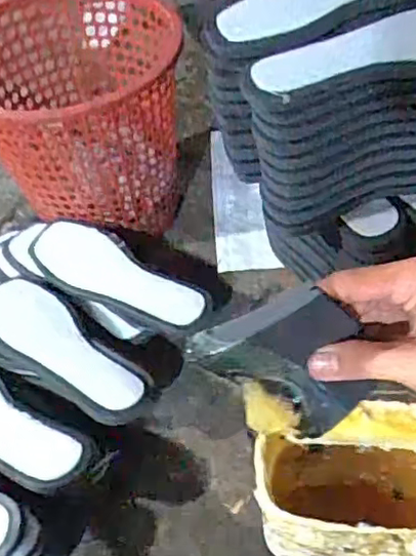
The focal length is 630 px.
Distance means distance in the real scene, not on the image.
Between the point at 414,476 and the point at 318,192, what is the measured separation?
0.284 m

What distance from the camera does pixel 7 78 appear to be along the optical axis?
82.1 cm

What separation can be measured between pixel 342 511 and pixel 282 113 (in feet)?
1.154

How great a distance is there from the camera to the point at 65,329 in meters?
0.687

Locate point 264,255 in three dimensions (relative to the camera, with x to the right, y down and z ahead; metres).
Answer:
(0.077, -0.027, 0.828)

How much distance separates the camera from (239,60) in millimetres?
582

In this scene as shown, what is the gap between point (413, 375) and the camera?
0.315 meters

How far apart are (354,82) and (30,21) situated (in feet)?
1.519

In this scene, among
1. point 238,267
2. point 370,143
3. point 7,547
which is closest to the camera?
point 7,547

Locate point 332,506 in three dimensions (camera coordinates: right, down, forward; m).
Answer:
(0.113, 0.208, 0.550)

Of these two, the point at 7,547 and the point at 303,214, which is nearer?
the point at 7,547

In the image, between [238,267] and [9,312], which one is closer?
[9,312]

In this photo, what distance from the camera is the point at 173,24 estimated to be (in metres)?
0.801

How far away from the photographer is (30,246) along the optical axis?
2.525ft

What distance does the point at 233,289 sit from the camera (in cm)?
79.6

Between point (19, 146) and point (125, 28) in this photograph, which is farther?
point (125, 28)

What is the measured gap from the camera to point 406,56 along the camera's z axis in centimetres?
53.6

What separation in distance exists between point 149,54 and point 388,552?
0.648 metres

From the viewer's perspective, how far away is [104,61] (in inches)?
33.33

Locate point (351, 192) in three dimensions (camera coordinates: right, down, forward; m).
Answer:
(0.143, -0.083, 0.622)

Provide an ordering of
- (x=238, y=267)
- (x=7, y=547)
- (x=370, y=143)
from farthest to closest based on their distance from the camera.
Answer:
(x=238, y=267) > (x=370, y=143) > (x=7, y=547)

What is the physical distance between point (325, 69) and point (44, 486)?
42.2 centimetres

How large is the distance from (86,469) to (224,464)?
14.0 centimetres
